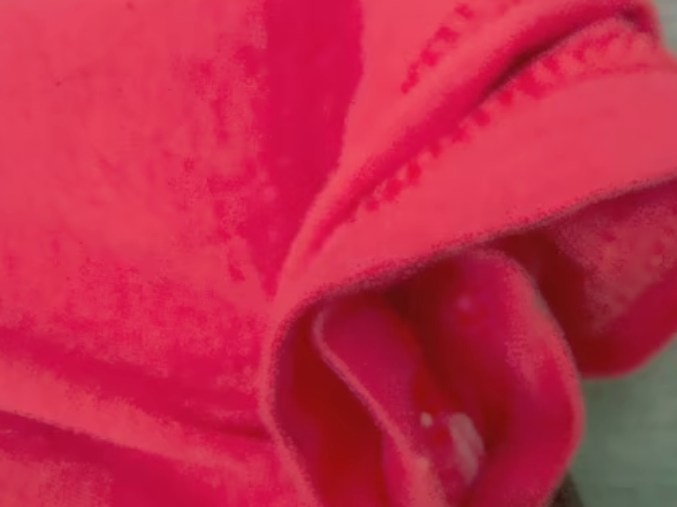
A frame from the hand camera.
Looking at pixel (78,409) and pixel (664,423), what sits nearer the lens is pixel (664,423).
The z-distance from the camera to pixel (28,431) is 118 mm.
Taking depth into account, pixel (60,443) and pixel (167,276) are 30 mm apart.
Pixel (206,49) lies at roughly 103 mm from the camera.
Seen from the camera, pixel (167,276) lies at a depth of 109 mm.
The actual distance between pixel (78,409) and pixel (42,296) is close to 18 mm.
